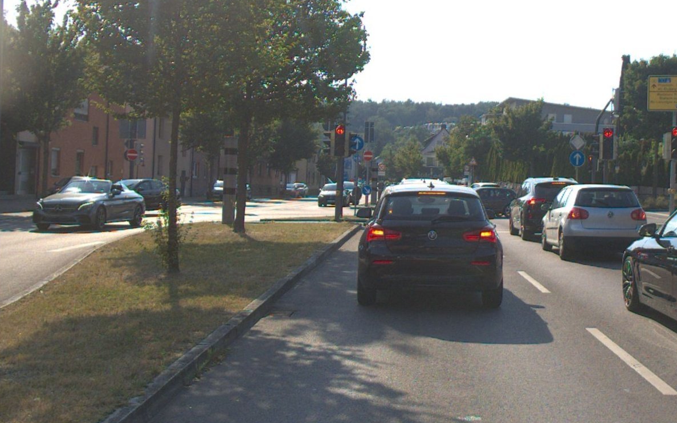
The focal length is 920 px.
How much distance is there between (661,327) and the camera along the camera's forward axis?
975 cm

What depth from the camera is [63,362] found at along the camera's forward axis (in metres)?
6.94

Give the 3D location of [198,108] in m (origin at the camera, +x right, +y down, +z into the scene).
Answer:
(-1.97, -1.40, 13.27)

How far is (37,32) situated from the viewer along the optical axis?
3684 cm

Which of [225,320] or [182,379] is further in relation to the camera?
[225,320]

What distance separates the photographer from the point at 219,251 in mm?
18251

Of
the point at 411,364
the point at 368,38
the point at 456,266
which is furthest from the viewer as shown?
the point at 368,38

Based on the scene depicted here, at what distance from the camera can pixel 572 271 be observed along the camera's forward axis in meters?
15.6

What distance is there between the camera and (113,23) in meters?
11.2

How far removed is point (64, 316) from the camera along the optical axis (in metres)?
9.27

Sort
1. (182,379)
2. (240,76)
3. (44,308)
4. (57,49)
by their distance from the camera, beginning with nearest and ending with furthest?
(182,379), (44,308), (240,76), (57,49)

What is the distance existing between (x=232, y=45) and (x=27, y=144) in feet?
124

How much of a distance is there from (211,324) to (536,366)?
3124 mm

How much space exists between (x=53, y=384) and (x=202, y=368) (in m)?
1.34

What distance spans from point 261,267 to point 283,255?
2.28m

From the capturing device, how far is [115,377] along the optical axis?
6.51m

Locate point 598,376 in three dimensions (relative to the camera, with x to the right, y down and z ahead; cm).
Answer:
(206, 125, 721)

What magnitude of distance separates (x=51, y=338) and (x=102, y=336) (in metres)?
0.41

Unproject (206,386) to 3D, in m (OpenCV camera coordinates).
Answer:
(-0.96, 1.22, 6.91)

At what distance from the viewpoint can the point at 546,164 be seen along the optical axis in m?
69.4

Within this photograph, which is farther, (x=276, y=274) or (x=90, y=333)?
(x=276, y=274)

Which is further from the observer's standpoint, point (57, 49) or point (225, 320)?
point (57, 49)

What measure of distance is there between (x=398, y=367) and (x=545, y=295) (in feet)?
17.3
